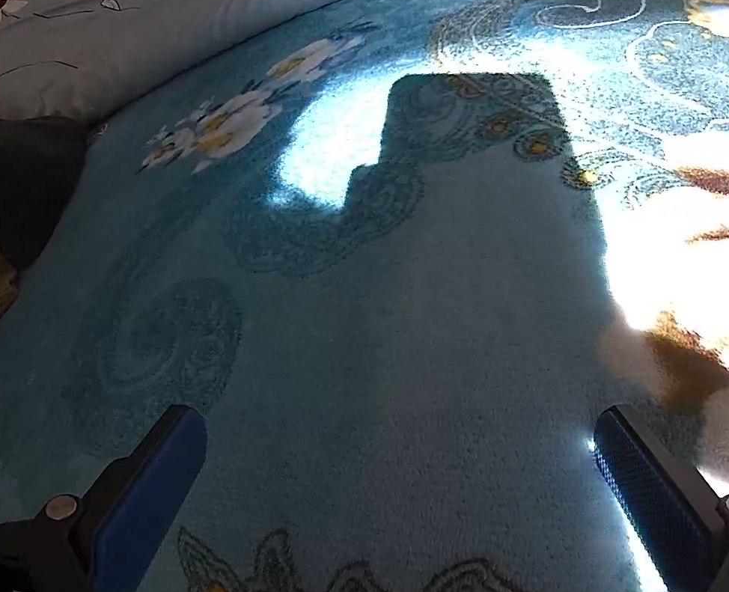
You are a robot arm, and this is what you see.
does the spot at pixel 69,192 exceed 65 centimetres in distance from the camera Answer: no
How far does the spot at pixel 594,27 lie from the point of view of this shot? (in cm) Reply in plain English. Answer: The spot at pixel 594,27 is at a depth of 21.0 centimetres.
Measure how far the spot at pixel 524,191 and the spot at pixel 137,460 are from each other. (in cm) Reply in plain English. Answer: The Euclidean distance from the spot at pixel 524,191 to the spot at pixel 137,460 measures 15.3 centimetres.
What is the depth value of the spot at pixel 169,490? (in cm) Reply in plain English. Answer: Looking through the camera, the spot at pixel 169,490 is about 8.7 centimetres away.
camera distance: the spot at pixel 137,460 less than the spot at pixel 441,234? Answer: yes
